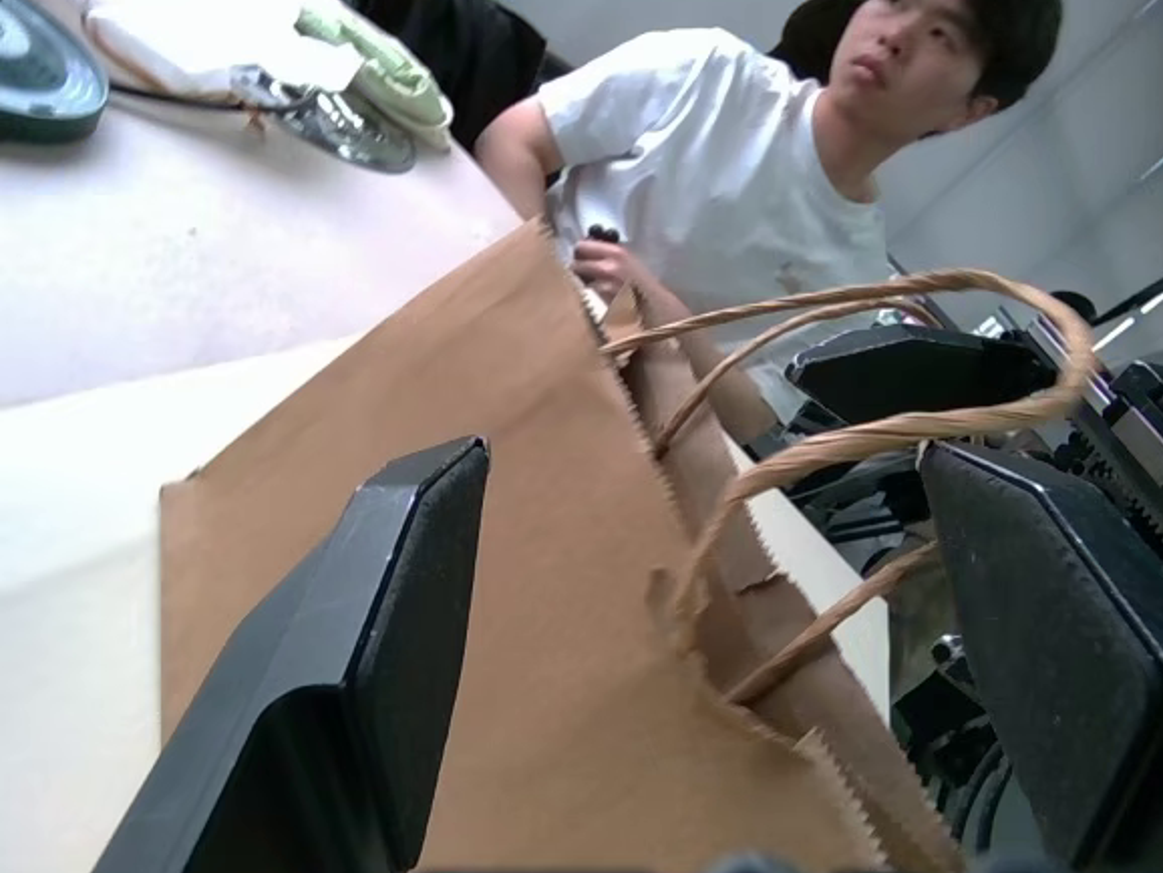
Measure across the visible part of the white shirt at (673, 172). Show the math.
Real span ≈ 30.9 cm
Opposite edges: (550, 194), (816, 148)
Span in pixels = √((816 - 550)² + (194 - 148)²) = 270 px
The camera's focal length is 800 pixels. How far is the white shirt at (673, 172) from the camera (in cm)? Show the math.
Depth = focal length · real span / span in pixels = 800 · 30.9 / 270 = 91.6 cm
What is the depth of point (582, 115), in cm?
88.7
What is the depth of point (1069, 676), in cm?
7.2
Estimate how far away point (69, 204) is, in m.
0.304
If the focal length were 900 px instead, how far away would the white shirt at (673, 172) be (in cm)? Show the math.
Depth = focal length · real span / span in pixels = 900 · 30.9 / 270 = 103.0 cm
